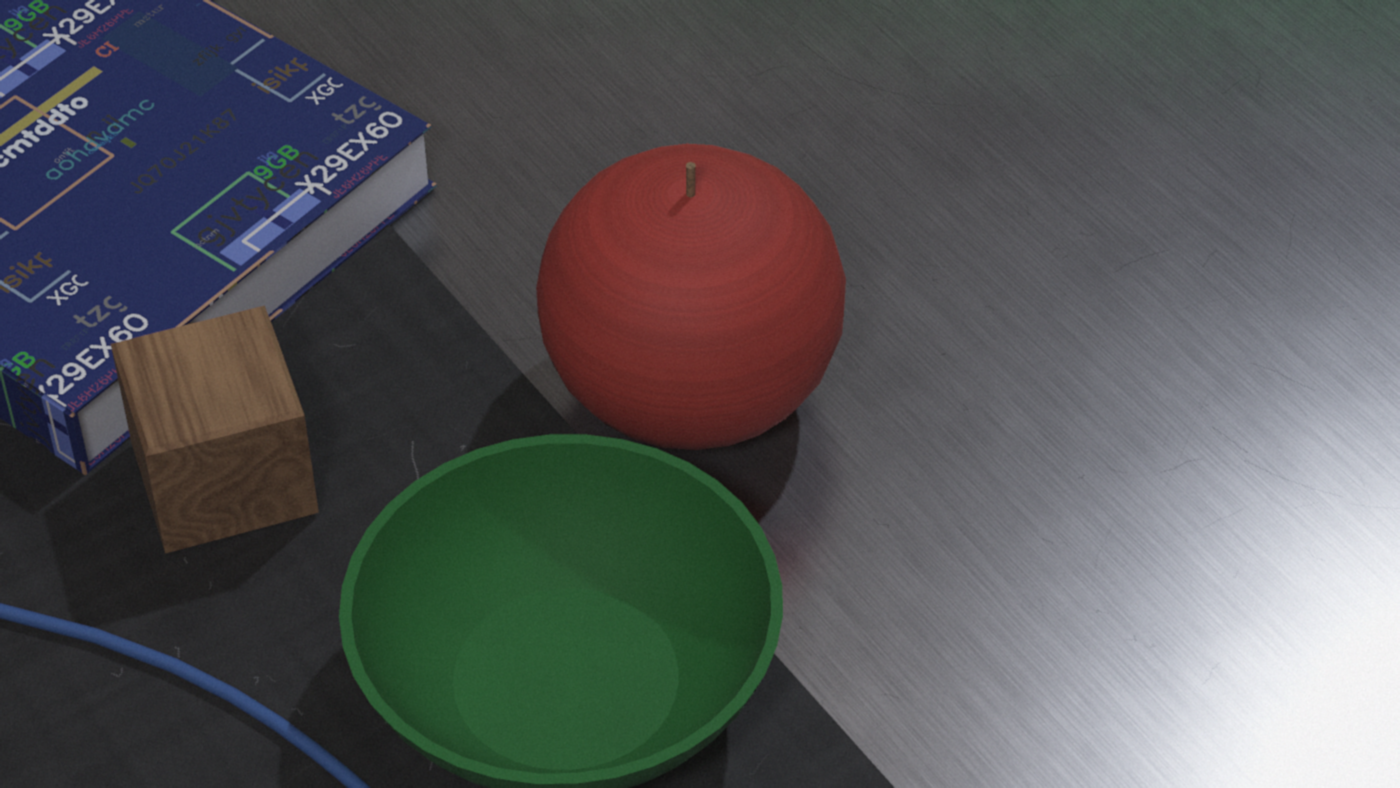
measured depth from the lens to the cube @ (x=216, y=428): 783 millimeters
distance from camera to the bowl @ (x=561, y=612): 791 millimeters
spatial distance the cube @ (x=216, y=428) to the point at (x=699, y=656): 137 millimeters
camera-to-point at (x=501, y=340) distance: 863 millimeters
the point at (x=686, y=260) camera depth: 782 millimeters
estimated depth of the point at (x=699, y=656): 777 millimeters
